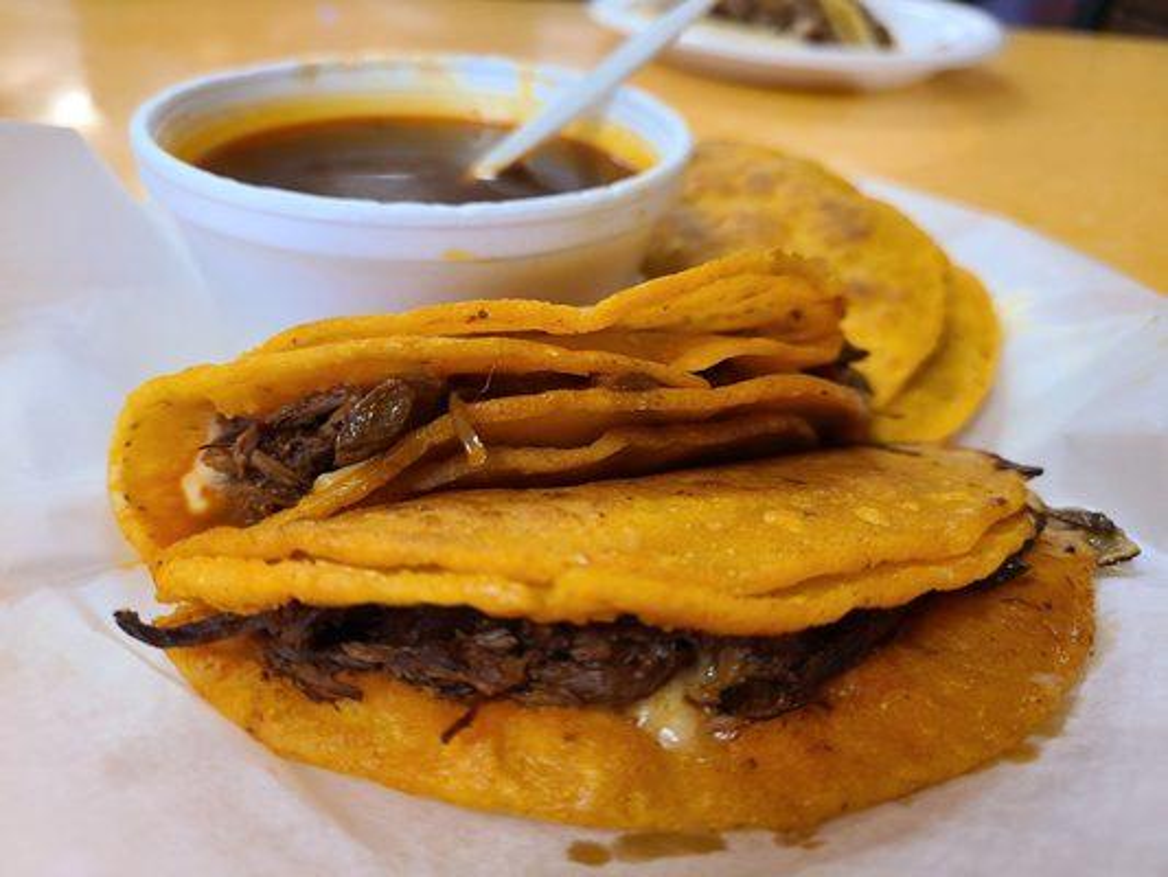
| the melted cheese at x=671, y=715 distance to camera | 24.5 centimetres |
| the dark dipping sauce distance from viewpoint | 32.3 centimetres |
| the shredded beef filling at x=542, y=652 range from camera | 24.0 centimetres |
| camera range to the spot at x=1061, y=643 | 25.5 centimetres |
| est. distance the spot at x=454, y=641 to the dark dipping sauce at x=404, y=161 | 11.8 centimetres |
